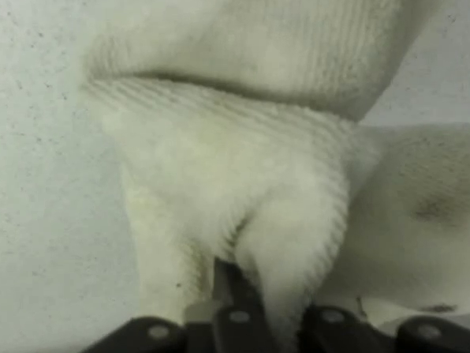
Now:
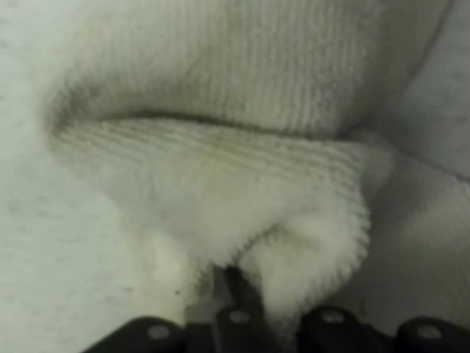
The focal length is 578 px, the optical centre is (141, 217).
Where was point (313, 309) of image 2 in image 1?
on the gripper
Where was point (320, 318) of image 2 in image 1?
on the gripper
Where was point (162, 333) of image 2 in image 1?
on the gripper
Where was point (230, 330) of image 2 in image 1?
on the gripper
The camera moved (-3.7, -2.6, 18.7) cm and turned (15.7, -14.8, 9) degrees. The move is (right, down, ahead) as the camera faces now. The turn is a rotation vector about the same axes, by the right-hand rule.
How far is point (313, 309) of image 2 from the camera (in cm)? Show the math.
Same point in image 1: it moves with the camera, so can't triangulate
Depth ~ 13.3 cm
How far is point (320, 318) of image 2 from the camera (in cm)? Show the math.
Same point in image 1: it moves with the camera, so can't triangulate
Depth ~ 12.7 cm
